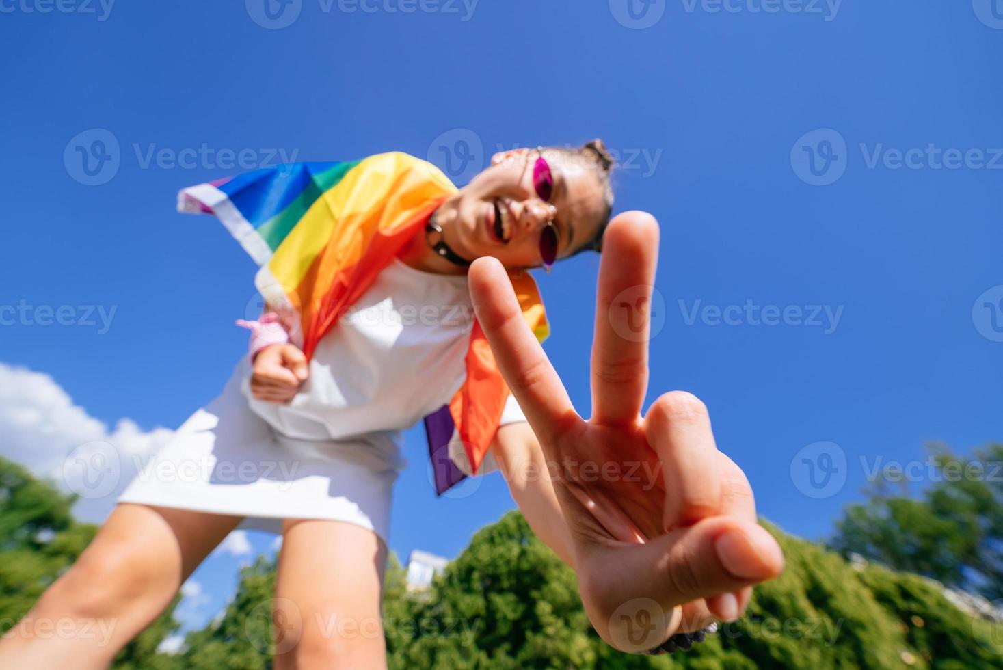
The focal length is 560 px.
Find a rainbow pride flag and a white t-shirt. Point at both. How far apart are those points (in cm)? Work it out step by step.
Rainbow pride flag: pixel (346, 258), depth ≈ 70.5 cm
White t-shirt: pixel (385, 366), depth ≈ 69.2 cm
Difference in the image plane ≈ 14.5 cm
Depth difference = 70.5 − 69.2 = 1.3 cm
Total distance = √(difference in the image plane² + depth difference²) = √(14.5² + 1.3²) = 14.6 cm
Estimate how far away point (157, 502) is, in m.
0.596
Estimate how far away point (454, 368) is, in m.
0.733
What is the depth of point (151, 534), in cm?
58.5
